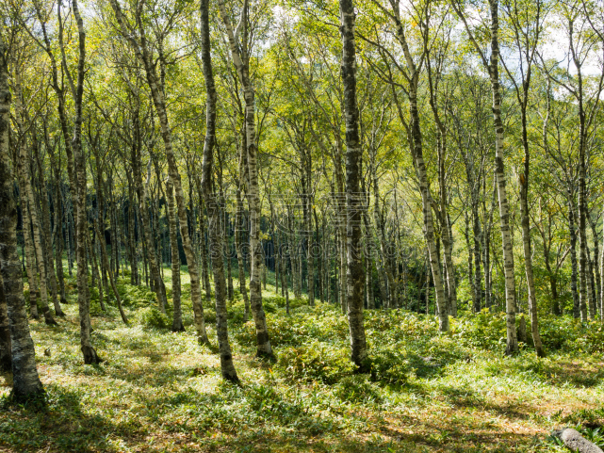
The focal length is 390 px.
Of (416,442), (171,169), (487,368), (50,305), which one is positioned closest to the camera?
(416,442)

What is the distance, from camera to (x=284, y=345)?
13.9 m

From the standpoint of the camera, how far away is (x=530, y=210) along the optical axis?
28.0 metres

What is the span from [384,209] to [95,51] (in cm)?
2047

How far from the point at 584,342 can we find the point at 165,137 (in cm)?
1450

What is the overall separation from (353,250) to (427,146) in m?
17.7

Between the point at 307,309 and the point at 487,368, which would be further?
the point at 307,309

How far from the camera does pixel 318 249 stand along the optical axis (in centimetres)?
3575

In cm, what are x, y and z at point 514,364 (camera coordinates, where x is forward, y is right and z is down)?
(1024, 567, 368)

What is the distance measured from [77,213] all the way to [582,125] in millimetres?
17728

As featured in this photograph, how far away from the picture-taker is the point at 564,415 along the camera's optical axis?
6.82 meters

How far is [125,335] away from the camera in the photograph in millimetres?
16053

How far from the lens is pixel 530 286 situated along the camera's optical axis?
443 inches

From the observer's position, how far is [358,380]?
8919 millimetres

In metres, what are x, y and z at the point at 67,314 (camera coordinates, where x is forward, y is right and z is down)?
(20.48, -11.81, 4.43)

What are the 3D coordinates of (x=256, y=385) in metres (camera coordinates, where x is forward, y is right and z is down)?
(9.08, -1.02, 3.64)

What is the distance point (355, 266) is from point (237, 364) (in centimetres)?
499

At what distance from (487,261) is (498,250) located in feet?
40.2

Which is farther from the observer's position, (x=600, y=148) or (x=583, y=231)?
(x=600, y=148)

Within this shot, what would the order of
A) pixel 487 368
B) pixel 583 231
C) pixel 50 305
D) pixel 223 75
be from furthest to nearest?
pixel 50 305 → pixel 223 75 → pixel 583 231 → pixel 487 368

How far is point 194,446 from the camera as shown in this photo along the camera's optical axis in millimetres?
6531

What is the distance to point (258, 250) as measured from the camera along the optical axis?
12.0 meters

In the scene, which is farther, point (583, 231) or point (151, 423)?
point (583, 231)
